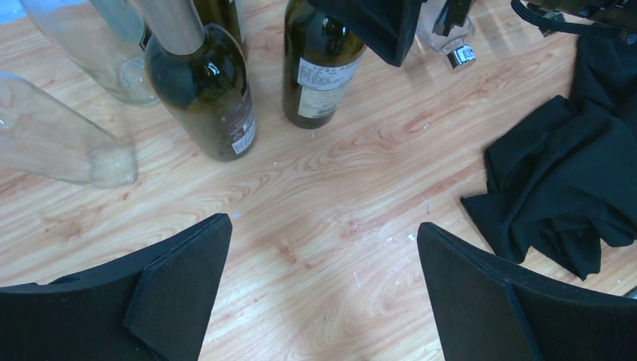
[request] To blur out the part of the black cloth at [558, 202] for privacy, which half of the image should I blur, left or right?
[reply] Right
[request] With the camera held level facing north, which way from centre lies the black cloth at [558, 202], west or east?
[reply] East
